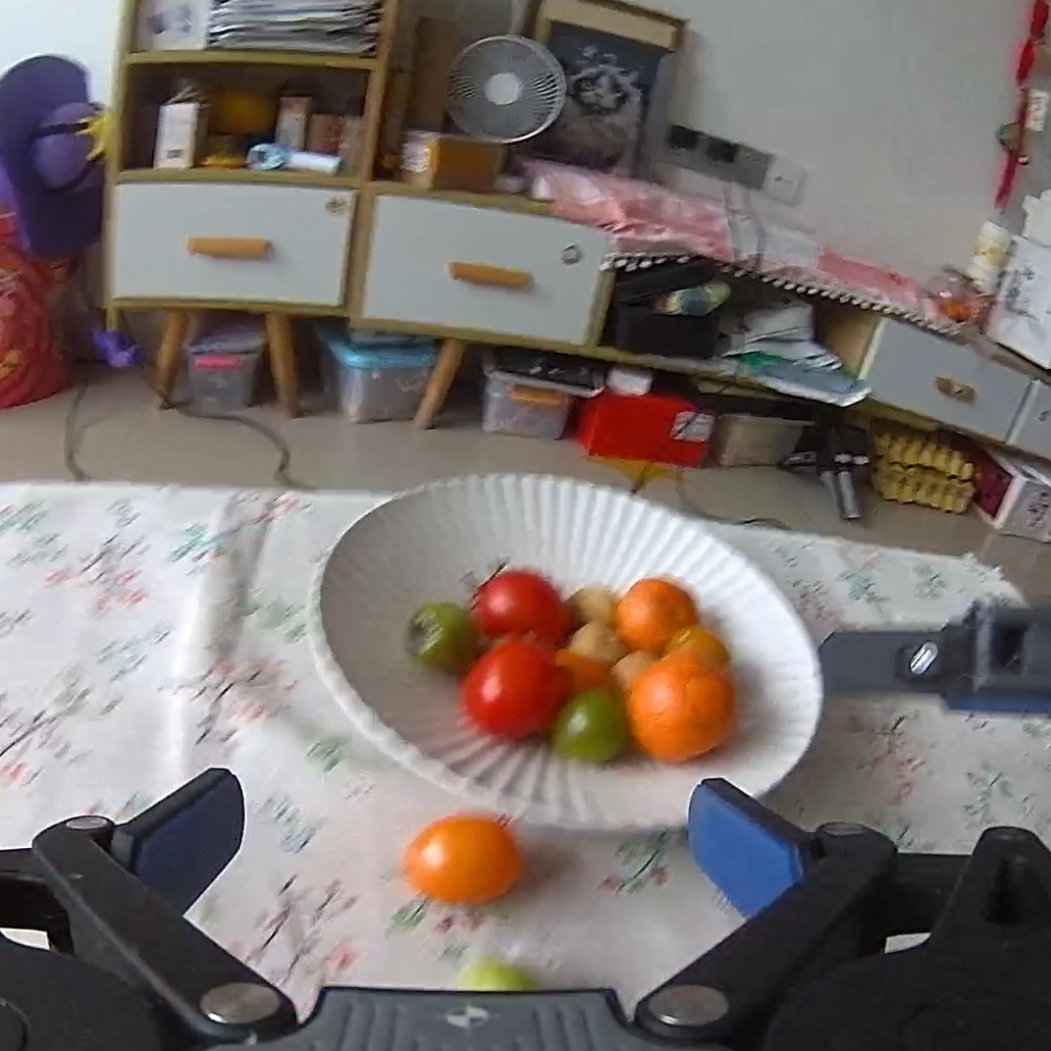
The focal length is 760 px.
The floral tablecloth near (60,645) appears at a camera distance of 30.0 centimeters.
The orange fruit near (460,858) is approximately 3.9 centimeters in width.
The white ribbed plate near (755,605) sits 33.9 centimeters from the camera.
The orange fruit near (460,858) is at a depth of 23.1 centimeters.
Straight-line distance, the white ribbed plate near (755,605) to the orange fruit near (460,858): 19.2 centimeters.
